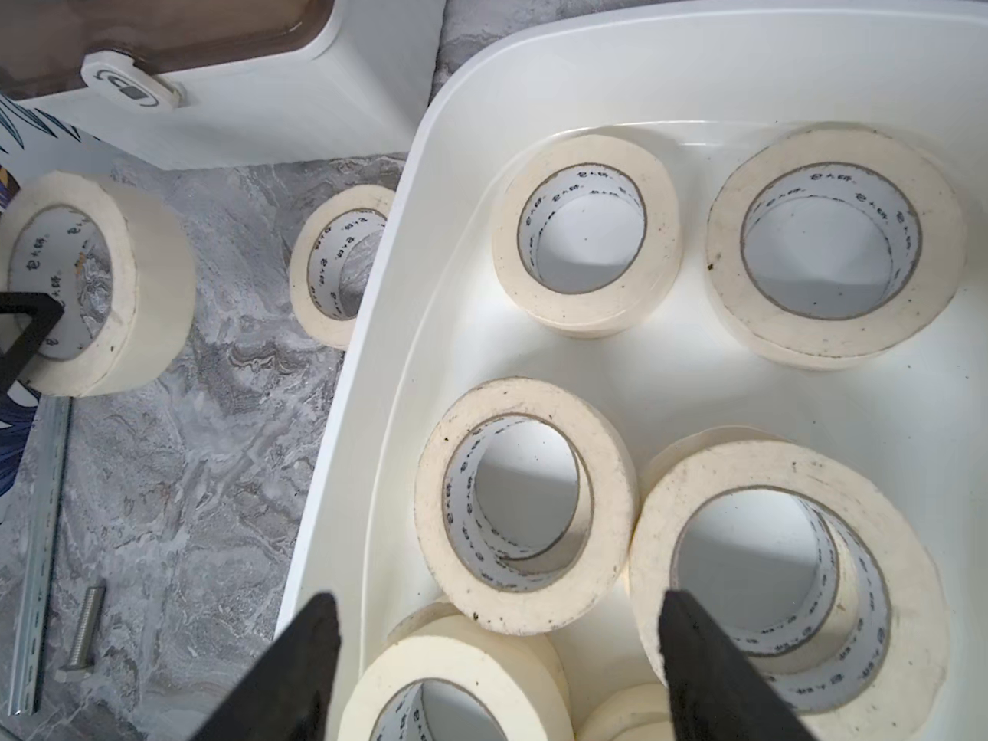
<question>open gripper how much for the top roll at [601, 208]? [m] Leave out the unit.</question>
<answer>0.117</answer>
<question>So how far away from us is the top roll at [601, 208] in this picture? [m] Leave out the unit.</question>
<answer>0.359</answer>
